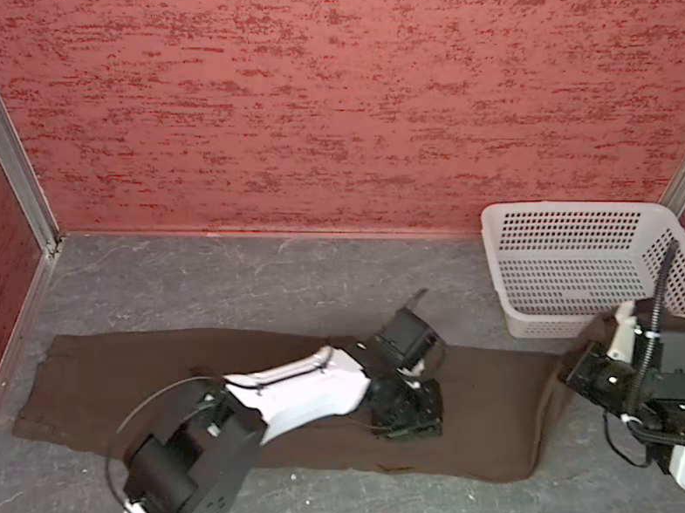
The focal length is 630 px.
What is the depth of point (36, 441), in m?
0.950
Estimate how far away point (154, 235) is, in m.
1.250
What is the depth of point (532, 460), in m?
0.912
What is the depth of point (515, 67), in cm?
99.6
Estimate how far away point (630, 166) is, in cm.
114.5
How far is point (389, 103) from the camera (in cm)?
103.0
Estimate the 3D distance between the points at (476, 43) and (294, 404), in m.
0.648
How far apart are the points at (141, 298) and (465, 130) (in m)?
0.640
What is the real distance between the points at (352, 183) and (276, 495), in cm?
57.1
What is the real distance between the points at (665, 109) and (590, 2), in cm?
26.4
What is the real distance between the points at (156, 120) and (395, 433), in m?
0.649
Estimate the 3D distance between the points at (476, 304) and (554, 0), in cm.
50.2
